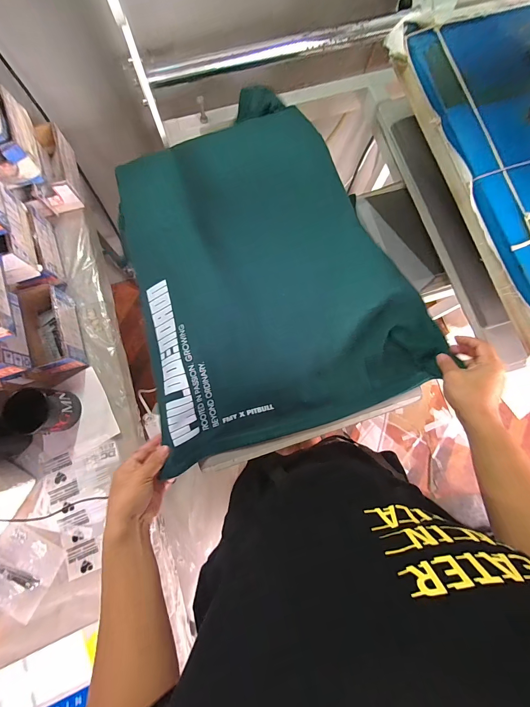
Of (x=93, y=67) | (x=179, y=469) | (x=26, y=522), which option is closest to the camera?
(x=179, y=469)

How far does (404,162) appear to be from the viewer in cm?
61.8

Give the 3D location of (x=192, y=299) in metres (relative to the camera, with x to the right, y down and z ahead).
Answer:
(-0.113, -0.085, 0.475)

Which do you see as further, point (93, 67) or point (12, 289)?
point (93, 67)

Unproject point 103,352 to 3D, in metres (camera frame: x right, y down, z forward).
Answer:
(-0.338, -0.003, 0.635)

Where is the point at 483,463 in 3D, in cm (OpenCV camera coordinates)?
(28.4, 14.4, 39.5)

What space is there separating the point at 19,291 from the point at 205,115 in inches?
22.49

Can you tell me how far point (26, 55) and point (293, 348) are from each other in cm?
77.9

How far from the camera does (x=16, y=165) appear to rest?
56.5cm

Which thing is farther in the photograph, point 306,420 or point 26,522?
point 26,522

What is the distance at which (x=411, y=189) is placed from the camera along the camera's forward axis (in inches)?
24.25

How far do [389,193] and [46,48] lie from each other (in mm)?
752

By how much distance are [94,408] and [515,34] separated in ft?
3.253

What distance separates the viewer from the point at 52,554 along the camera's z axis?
1.871 ft

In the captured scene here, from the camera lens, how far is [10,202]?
21.87 inches

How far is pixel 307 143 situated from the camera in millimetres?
580

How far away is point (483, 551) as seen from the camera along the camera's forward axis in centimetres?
22.6

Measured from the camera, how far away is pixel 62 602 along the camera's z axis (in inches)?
21.86

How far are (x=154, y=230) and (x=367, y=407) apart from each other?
46.2 centimetres

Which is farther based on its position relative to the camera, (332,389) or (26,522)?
(26,522)

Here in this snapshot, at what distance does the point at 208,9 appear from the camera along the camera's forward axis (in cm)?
66.1

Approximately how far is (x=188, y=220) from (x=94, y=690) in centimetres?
59.7

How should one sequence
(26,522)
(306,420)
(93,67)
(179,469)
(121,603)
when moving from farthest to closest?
(93,67) → (26,522) → (306,420) → (179,469) → (121,603)
